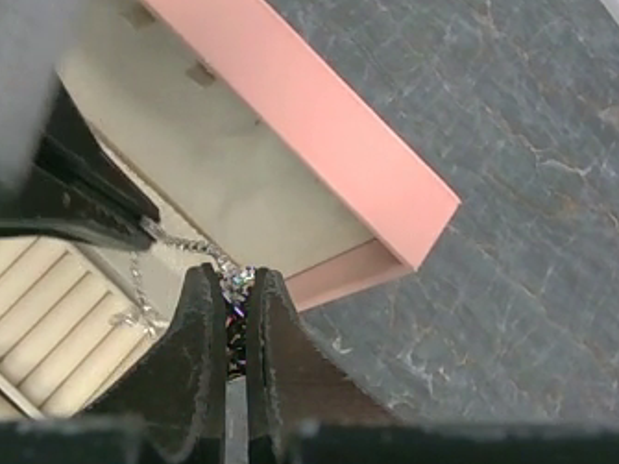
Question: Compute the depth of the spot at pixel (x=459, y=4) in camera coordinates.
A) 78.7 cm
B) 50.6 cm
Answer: B) 50.6 cm

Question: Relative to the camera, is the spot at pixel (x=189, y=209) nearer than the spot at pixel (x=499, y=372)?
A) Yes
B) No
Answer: A) Yes

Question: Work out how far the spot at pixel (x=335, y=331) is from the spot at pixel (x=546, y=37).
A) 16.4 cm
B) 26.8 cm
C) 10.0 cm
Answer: B) 26.8 cm

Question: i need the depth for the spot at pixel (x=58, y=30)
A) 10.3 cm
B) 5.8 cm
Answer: B) 5.8 cm

